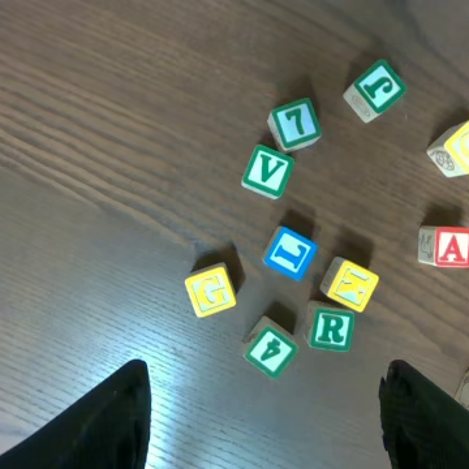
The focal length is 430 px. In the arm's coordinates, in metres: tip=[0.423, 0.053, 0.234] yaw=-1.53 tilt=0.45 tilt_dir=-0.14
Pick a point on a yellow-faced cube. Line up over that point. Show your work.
Yellow-faced cube: pixel (209, 285)
Going straight down, the gripper lands at: (233, 274)
Gap right in the picture ≈ -0.017 m
Gap up in the picture ≈ -0.005 m
Picture right, in the arm's axes = (cos(yaw), sin(yaw)) = (cos(-1.53), sin(-1.53)) = (0.041, -0.999)
Picture up, in the arm's axes = (-sin(yaw), cos(yaw)) = (0.999, 0.041)
Move = gap right × picture right + gap up × picture up = -0.017 × (0.041, -0.999) + (-0.005) × (0.999, 0.041) = (-0.006, 0.017) m
Goal = tip + move = (0.423, 0.053) + (-0.006, 0.017) = (0.417, 0.070) m
Length of the move = √((-0.006)² + 0.017²) = 0.018 m
Lined up before the move (within 0.02 m)? 0.018 < 0.02, so yes
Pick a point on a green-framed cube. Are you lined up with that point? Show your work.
Green-framed cube: pixel (269, 170)
Going straight down, the gripper lands at: (233, 274)
Gap right in the picture ≈ 0.024 m
Gap up in the picture ≈ 0.078 m
Picture right, in the arm's axes = (cos(yaw), sin(yaw)) = (cos(-1.53), sin(-1.53)) = (0.041, -0.999)
Picture up, in the arm's axes = (-sin(yaw), cos(yaw)) = (0.999, 0.041)
Move = gap right × picture right + gap up × picture up = 0.024 × (0.041, -0.999) + 0.078 × (0.999, 0.041) = (0.079, -0.021) m
Goal = tip + move = (0.423, 0.053) + (0.079, -0.021) = (0.502, 0.032) m
Length of the move = √(0.079² + (-0.021)²) = 0.082 m
Lined up (within 0.02 m)? 0.082 ≥ 0.02, so no
